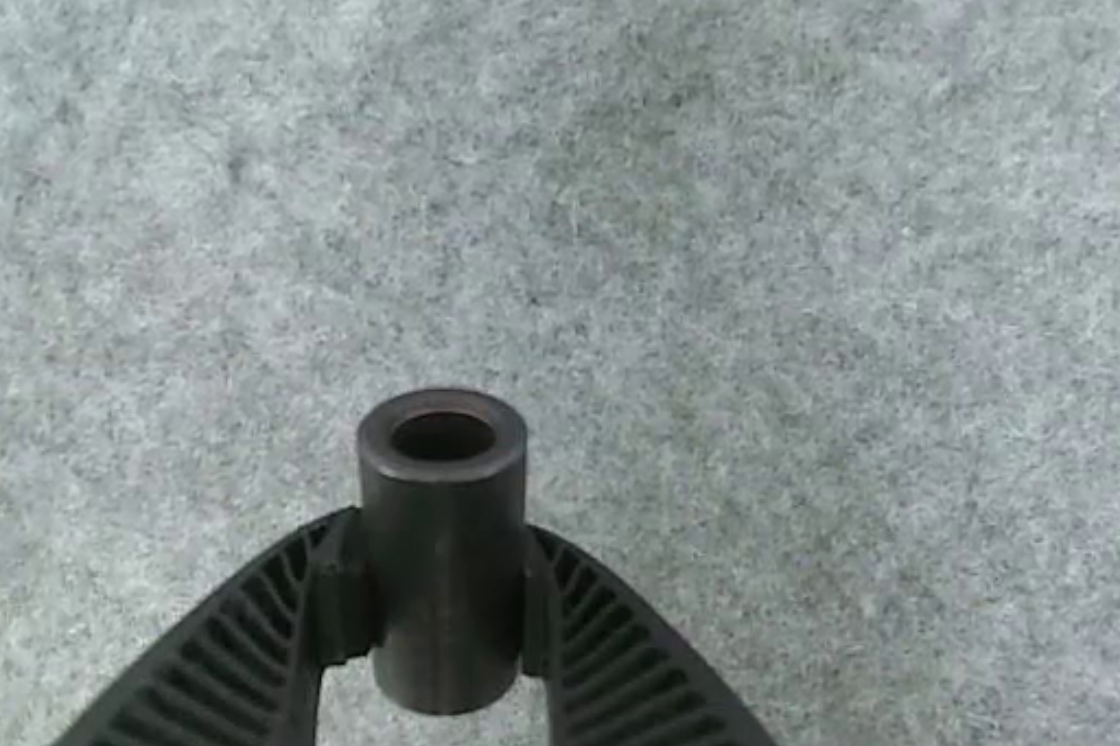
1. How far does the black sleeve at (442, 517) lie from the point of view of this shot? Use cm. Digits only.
11.3
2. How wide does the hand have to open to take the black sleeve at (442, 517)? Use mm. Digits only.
20
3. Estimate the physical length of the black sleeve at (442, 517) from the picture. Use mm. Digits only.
42
